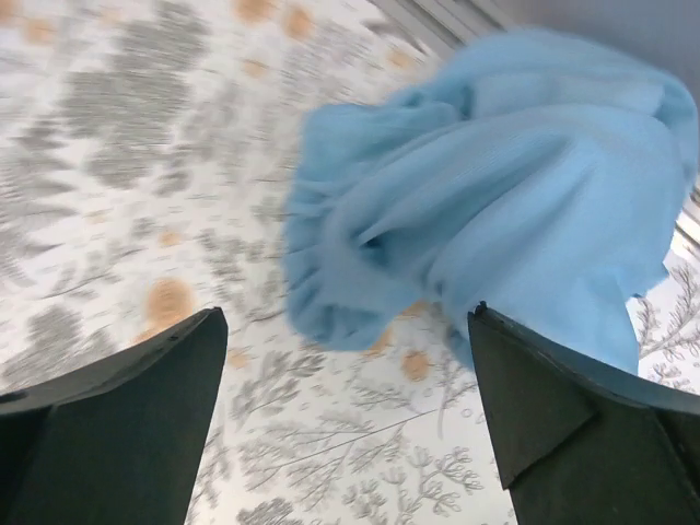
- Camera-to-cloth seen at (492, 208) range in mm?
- 181 mm
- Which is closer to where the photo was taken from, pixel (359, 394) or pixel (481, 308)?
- Pixel (481, 308)
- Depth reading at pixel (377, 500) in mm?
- 309 mm
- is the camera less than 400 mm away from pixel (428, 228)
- Yes
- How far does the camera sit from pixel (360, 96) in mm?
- 300 mm
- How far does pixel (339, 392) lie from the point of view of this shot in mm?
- 310 mm
